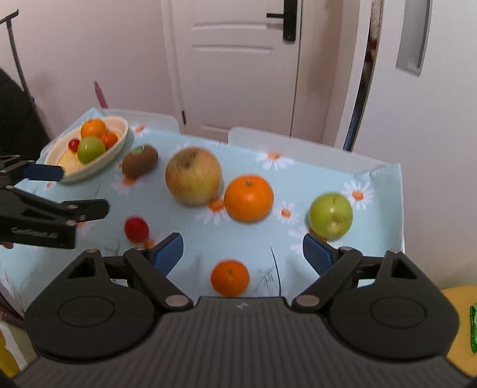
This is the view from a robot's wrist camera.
### Suppose the robot picks up the small tangerine at pixel (230,278), then the kiwi. Which way does its hand move between the picks, left or right?
Options: left | right
left

### Where should a robot be, left or right of the cream bowl at pixel (121,127), to push it away from the side edge of the picture it's nearest?
Options: left | right
left

### From the camera's view, is it untrue that the kiwi is not to the right of the green apple at pixel (330,215)?
Options: yes | no
no

### If you sort the small tangerine at pixel (230,278) and the green apple at pixel (330,215) by x ascending, which is at index 0, the small tangerine at pixel (230,278) or the green apple at pixel (330,215)?
Options: the green apple | the small tangerine
the small tangerine

### If the camera pans steadily, which direction, left or right, makes the cream bowl at pixel (121,127) drop out of view soonest?
Options: right | left
right

